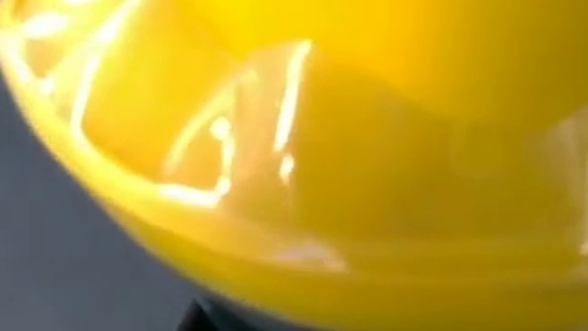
Query: How long would a straight line from pixel (154, 295) to pixel (60, 254) be, in inches? A rough figure will do.
Result: 2
Query: Work out how far pixel (60, 254) is from the camera's viewpoint. Answer in inches. A rough figure will do.
Result: 11
Query: How long would a straight line from pixel (100, 295) to pixel (42, 190) be, in inches? A rough figure will do.
Result: 3
Query: What depth does the camera see pixel (42, 190) at, in inches? A rough figure will do.
Result: 12
Query: What's the as-the-crow-flies distance from pixel (2, 310) to pixel (35, 183), in inches? A rough figure will do.
Result: 3
Query: What depth would a depth sensor at the camera report for pixel (2, 310), in inches? A rough figure will do.
Result: 10
Query: Is the separation between pixel (35, 183) and the camera under 30 in?
Result: yes
